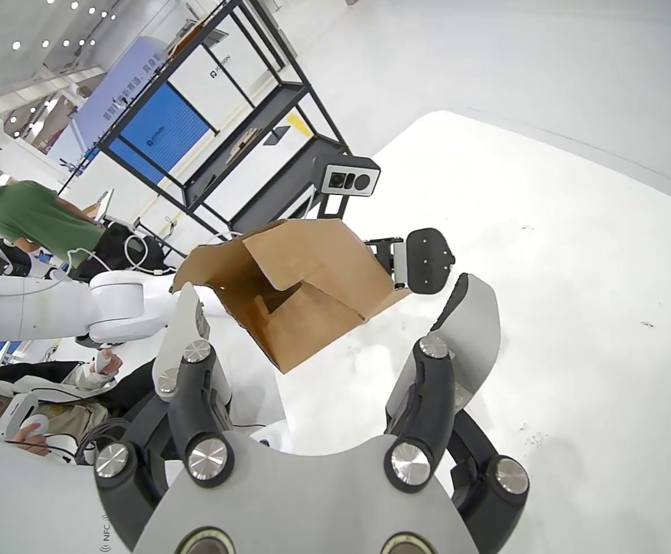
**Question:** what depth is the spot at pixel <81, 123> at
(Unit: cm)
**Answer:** 330.2 cm

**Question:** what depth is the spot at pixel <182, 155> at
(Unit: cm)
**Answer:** 347.3 cm

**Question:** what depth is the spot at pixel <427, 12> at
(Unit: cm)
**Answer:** 224.8 cm

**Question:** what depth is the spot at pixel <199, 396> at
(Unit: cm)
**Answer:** 7.5 cm

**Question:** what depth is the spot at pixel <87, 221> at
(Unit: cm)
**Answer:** 163.3 cm

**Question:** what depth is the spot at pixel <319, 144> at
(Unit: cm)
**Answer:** 145.7 cm

